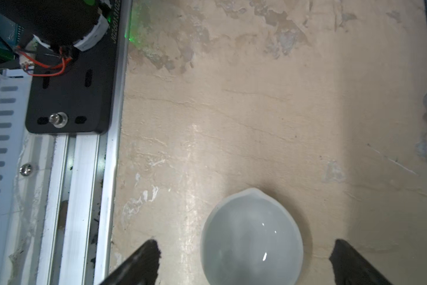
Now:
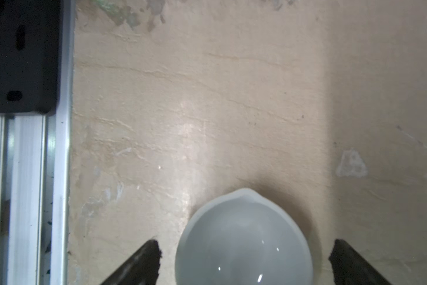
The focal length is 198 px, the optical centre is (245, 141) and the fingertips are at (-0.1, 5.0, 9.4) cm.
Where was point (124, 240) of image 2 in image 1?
[156, 232]
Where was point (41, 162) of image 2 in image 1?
[94, 170]
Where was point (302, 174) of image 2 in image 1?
[296, 180]
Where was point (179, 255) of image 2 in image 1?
[202, 240]
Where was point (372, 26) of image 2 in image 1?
[346, 70]
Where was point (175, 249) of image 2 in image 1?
[198, 239]
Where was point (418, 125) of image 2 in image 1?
[383, 143]
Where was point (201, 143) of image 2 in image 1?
[219, 156]
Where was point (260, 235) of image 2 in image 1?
[264, 224]
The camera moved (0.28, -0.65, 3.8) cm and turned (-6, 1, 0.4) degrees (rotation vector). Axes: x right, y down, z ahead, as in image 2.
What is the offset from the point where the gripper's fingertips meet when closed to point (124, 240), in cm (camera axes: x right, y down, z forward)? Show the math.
Match in image 1: (156, 232)
Lens distortion: small
Without the rotation = (156, 232) rotated by (6, -1, -0.4) degrees = (156, 209)
Parallax in x = 156 - 124 = 32 px
Pixels from centre = 156 - 245 = -89 px
Depth = (focal length × move right - pixels from centre × move ahead) / parallax = (198 × 0.28 - (-89) × 3.8) / 32 = (55.44 - (-338.2)) / 32 = 393.64 / 32 = 12.3 cm
Right of the camera ≈ -7.6 cm
Down from the camera ≈ 5.7 cm
From the fingertips = (right, down, depth) - fingertips = (-7.6, 5.7, 12.3) - (-0.1, 5.0, 9.4) = (-7.5, 0.7, 2.9) cm
Between the fingers? no
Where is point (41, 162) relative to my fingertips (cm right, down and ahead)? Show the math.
Match in image 1: (94, 170)
Lens distortion: small
Without the rotation = (94, 170) rotated by (6, -1, -0.4) degrees = (90, 150)
Parallax in x = 90 - 41 = 49 px
Pixels from centre = 90 - 245 = -155 px
Depth = (focal length × move right - pixels from centre × move ahead) / parallax = (198 × 0.28 - (-155) × 3.8) / 49 = (55.44 - (-589)) / 49 = 644.44 / 49 = 13.2 cm
Right of the camera = (x - centre x) × depth / focal length = (41 - 245) × 13.2 / 198 = -13.6 cm
Down from the camera = (y - centre y) × depth / focal length = (162 - 141) × 13.2 / 198 = 1.4 cm
From the fingertips = (right, down, depth) - fingertips = (-13.6, 1.4, 13.2) - (-0.1, 5.0, 9.4) = (-13.5, -3.6, 3.8) cm
Between the fingers? no
